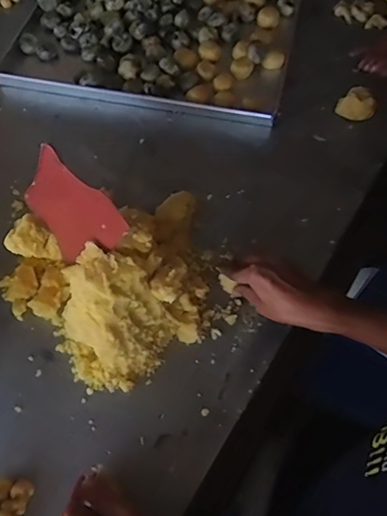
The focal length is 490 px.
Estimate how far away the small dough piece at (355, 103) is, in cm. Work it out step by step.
Opposite edges: (334, 107), (376, 107)
Actual span ≈ 6.7 cm
Span in the image = 376 - 334 = 42 px
Depth = focal length × actual span / span in the image = 490 × 6.7 / 42 = 78.2 cm
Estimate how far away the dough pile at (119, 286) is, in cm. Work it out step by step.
Opposite edges: (0, 287), (209, 287)
Actual span ≈ 26.9 cm
Span in the image = 209 - 0 = 209 px
Depth = focal length × actual span / span in the image = 490 × 26.9 / 209 = 63.1 cm
